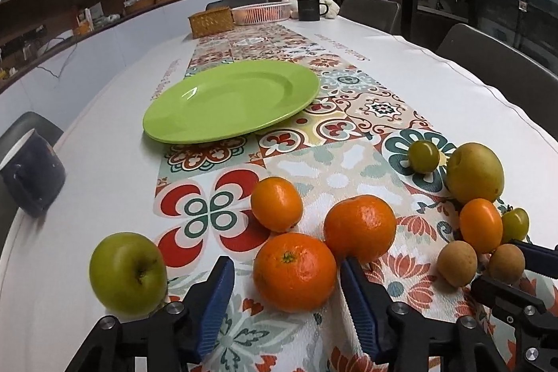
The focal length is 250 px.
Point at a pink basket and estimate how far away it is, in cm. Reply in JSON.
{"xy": [261, 13], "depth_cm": 74.0}
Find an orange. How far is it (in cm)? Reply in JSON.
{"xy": [295, 272], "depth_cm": 10.7}
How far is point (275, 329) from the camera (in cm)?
11.7
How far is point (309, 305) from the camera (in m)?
0.109
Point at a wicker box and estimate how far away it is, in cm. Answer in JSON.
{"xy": [211, 21], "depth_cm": 68.5}
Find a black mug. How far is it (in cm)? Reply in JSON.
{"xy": [309, 9], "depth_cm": 71.2}
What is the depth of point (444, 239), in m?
0.142
